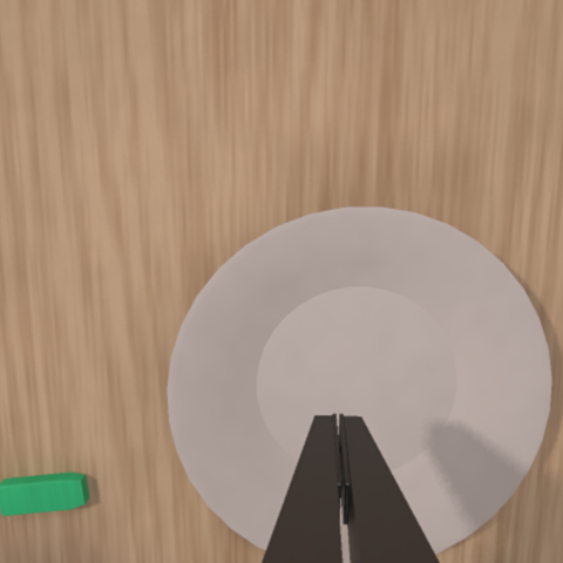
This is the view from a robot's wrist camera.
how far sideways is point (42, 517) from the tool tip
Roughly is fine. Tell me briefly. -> Close to 5 inches to the left.
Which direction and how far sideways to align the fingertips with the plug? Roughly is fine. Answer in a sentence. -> It comes to 5 inches to the left.
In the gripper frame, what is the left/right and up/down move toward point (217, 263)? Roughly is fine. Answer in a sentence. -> Jog 2 inches to the left and 1 inch up.
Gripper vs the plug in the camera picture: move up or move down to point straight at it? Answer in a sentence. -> Head down to aim at the plug.
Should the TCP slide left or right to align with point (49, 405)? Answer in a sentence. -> Pretty sure it's left.
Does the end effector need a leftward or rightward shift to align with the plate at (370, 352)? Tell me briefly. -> Hmm, right.
